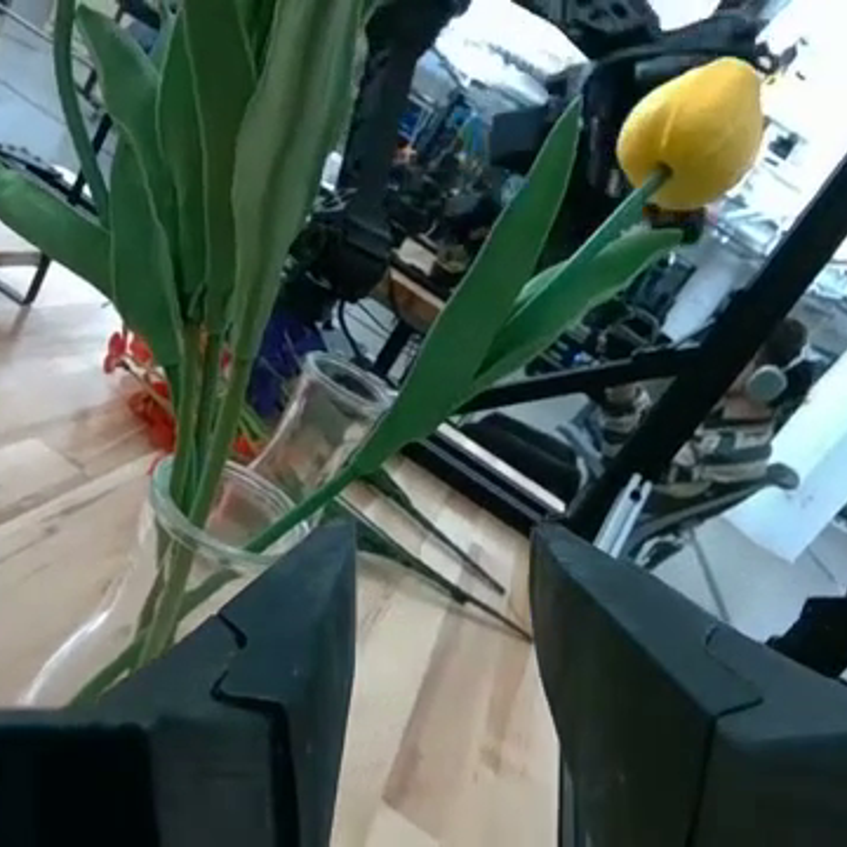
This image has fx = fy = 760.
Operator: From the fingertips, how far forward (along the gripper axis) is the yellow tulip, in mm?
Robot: Roughly 112 mm
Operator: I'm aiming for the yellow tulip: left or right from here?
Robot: Right
